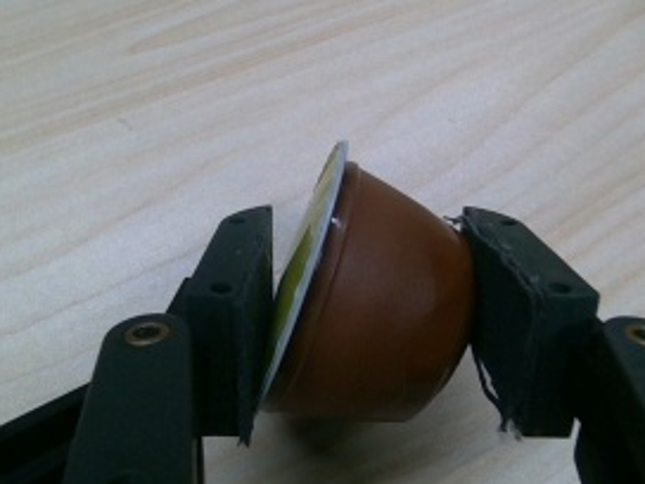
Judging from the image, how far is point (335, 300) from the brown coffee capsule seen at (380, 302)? 0.7 cm.
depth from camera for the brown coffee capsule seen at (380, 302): 7.9 cm.
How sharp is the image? The image is somewhat soft and low in resolution, though the main shapes are clear.
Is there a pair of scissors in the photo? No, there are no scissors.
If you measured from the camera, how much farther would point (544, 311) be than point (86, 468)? 2.2 cm.
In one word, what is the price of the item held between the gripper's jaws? Unknown
